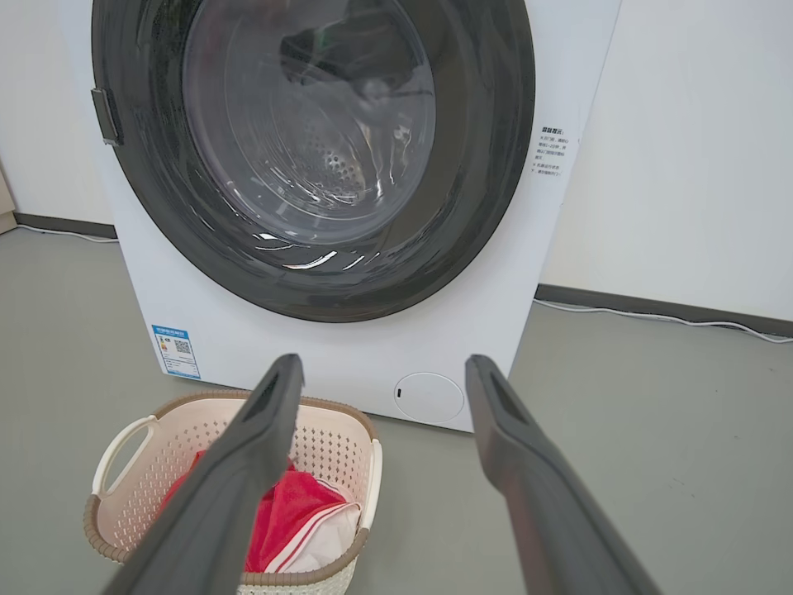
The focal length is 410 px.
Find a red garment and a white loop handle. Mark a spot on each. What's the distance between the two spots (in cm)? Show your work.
Red garment: pixel (298, 498), depth ≈ 49.5 cm
White loop handle: pixel (148, 422), depth ≈ 50.1 cm
Gap in the image plane ≈ 20.8 cm
Depth gap = 50.1 − 49.5 = 0.6 cm
Total distance = √(gap in the image plane² + depth gap²) = √(20.8² + 0.6²) = 20.8 cm
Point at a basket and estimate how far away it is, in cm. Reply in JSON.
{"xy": [334, 451], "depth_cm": 55.3}
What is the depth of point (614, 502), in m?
0.579
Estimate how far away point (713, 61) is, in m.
0.705
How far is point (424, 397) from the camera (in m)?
0.638
